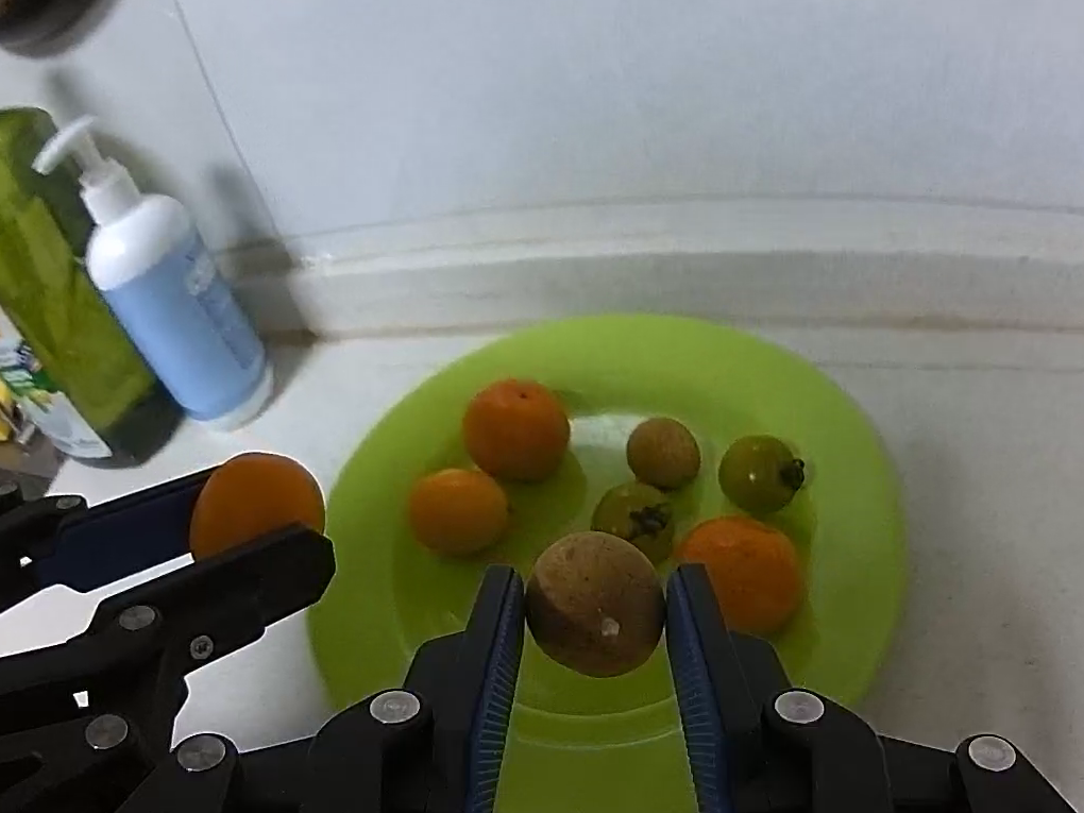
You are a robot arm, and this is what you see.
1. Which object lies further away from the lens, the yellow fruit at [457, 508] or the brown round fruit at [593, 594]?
Between the yellow fruit at [457, 508] and the brown round fruit at [593, 594], the more distant from the lens is the yellow fruit.
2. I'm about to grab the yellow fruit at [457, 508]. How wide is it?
The yellow fruit at [457, 508] is roughly 0.038 m across.
